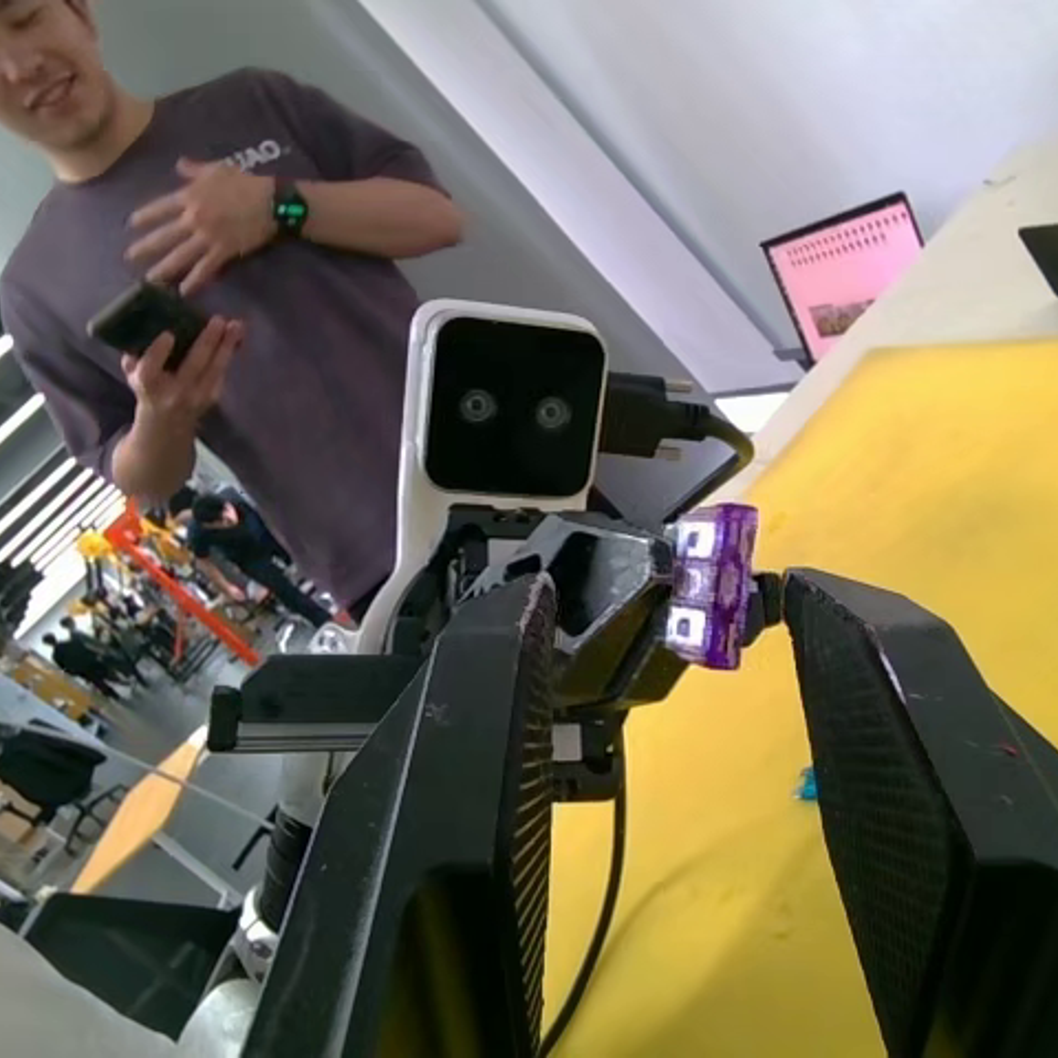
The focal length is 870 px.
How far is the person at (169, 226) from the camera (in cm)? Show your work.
Actual span ~ 46.7 cm
Opposite edges: (61, 434), (253, 69)
Span in the image = sqrt((253 - 61)**2 + (434 - 69)**2) = 412 px
Distance from the camera = focal length * actual span / span in the image = 870 * 46.7 / 412 = 98.6 cm
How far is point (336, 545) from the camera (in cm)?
101.4
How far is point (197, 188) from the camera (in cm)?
89.0
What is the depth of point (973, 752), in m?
0.066
